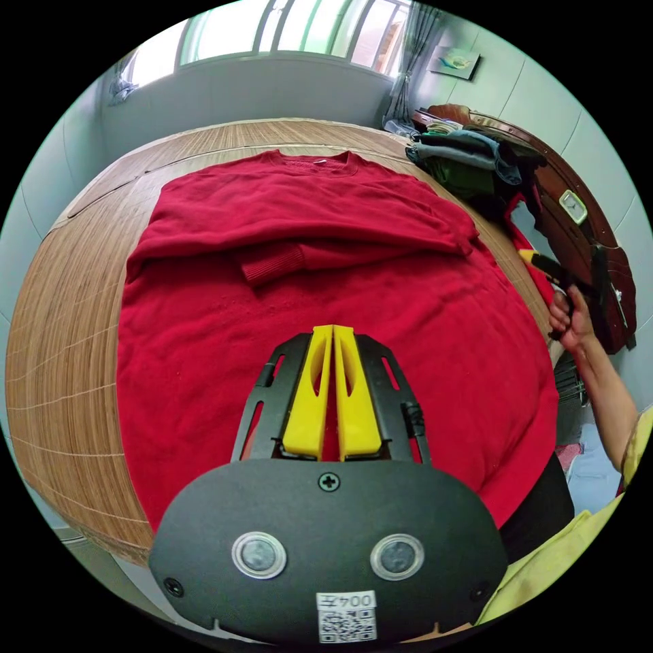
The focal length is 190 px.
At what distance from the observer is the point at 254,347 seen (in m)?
0.16

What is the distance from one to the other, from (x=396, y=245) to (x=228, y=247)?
8.77 inches

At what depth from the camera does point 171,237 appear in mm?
165

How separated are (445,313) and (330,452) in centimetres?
22.0

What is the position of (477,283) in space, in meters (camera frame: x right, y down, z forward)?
(0.281, -0.091, 0.290)

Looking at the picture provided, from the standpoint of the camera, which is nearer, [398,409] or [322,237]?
[398,409]

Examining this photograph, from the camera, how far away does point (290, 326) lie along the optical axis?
18.0 centimetres

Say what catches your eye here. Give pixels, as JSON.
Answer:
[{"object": "bed", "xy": [61, 299]}]

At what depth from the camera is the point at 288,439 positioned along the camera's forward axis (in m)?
0.06

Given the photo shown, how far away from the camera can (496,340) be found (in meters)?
0.24

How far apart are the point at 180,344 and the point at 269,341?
87 mm

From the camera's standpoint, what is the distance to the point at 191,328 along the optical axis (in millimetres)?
158

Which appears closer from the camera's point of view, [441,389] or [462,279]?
[441,389]

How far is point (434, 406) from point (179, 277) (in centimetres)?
31.3

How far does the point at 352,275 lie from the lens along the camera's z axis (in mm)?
225

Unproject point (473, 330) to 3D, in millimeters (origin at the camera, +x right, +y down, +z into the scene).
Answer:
(211, -4, 232)

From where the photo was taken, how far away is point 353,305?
0.21 metres
